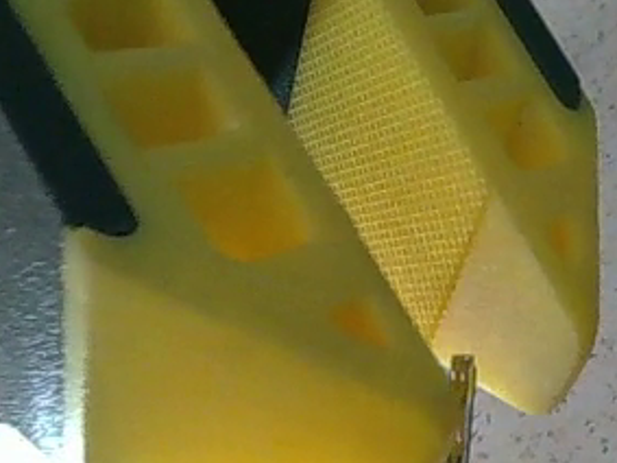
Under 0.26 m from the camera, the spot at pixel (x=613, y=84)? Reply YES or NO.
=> NO
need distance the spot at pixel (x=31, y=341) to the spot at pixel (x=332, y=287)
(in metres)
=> Around 0.029 m, point to point.
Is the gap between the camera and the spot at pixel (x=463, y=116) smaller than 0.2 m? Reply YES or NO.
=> YES
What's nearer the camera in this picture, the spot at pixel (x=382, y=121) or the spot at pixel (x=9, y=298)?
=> Going with the spot at pixel (x=9, y=298).
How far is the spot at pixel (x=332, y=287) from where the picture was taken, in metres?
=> It's roughly 0.079 m from the lens.
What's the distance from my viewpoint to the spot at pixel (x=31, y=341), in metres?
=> 0.083 m, roughly.
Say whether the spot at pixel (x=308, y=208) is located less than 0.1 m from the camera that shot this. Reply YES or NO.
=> YES
